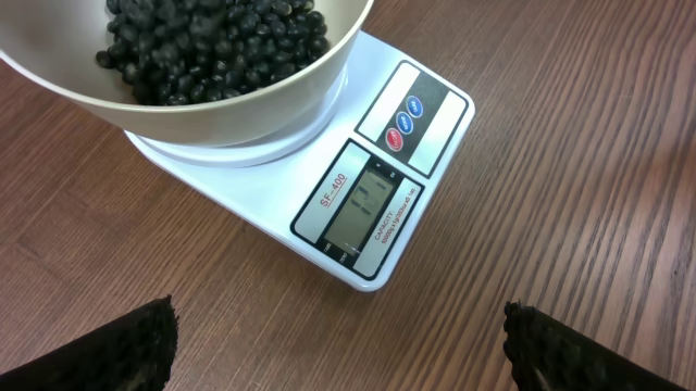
what move, relative to the hand itself, reaches the bowl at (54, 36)
Answer:
5.6 in left, 2.7 in up and 4.5 in forward
How far away along the pointing direction is the display at (349, 229) from the gripper fingertips?
Answer:
~4.1 in
How far is the scale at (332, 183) beyond where the jaws currently end, along the gripper axis?
Answer:
~4.7 in
left/right distance from the fingertips to the scale
Answer:
0.4 in left
